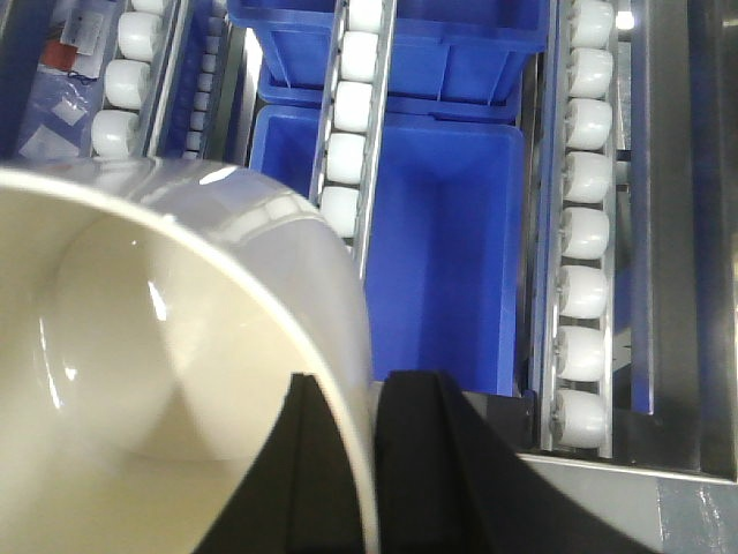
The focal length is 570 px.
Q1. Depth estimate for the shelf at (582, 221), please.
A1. about 34.7 cm

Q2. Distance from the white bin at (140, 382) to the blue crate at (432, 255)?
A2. about 72.3 cm

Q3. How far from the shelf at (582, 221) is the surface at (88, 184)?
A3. about 31.2 cm

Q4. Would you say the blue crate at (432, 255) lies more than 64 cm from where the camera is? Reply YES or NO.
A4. YES

